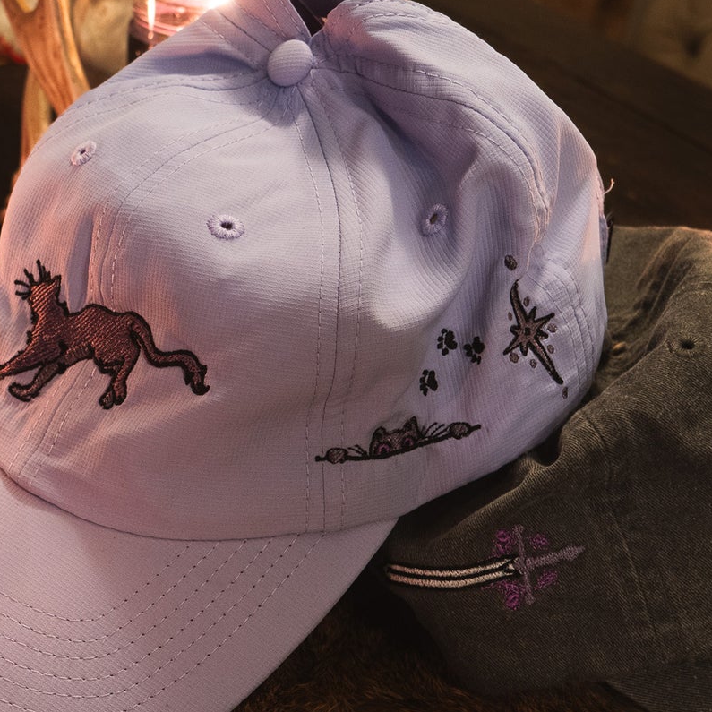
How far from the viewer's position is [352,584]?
1.50 feet

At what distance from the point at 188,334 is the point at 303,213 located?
6cm

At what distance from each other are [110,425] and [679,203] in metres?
0.60

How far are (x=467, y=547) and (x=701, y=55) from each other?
1.60 m

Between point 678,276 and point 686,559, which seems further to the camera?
point 678,276

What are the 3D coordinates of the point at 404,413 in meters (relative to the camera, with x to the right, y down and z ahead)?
(0.02, 0.02, 0.42)

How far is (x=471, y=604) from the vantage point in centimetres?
41

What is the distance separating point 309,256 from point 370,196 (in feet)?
0.12

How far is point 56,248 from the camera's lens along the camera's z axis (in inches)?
17.1

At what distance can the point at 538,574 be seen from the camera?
0.41 meters

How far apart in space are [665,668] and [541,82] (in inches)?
30.5

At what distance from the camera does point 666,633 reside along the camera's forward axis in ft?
1.32

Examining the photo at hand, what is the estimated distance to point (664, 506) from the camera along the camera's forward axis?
41 cm

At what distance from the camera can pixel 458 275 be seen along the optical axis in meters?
0.42

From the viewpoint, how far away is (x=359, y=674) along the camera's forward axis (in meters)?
0.44

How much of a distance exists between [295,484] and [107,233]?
0.11m

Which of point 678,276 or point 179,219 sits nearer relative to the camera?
point 179,219

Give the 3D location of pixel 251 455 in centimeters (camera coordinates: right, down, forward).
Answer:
(-4, 4, 42)

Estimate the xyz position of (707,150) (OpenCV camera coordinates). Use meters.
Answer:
(0.32, -0.19, 1.00)

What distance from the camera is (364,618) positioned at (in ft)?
1.52
